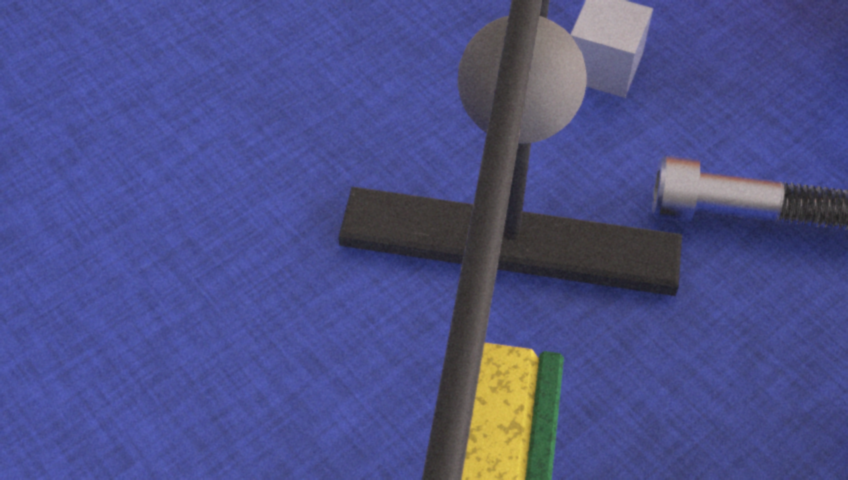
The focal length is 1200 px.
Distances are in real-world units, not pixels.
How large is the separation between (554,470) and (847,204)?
7.49 inches

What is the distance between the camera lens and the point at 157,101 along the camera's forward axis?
62.7 cm

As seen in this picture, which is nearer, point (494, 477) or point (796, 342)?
point (494, 477)

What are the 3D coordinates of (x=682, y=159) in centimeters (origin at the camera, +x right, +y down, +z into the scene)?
(12.3, -3.8, 57.1)

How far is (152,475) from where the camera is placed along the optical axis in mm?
511

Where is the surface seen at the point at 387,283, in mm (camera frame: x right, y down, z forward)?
(-17, 20, 565)

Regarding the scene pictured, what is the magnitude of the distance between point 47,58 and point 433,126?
211 mm

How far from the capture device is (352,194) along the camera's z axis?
57.9 centimetres

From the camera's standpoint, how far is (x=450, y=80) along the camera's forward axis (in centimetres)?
63.6

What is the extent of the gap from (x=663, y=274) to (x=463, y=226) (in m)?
0.096

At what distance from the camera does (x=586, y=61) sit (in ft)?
2.033

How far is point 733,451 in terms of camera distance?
20.43 inches

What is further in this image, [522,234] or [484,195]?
[522,234]

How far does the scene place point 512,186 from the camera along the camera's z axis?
0.531 m

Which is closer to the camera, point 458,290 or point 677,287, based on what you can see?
point 458,290

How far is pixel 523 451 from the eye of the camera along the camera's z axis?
0.279 meters

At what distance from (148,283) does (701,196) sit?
26.4cm
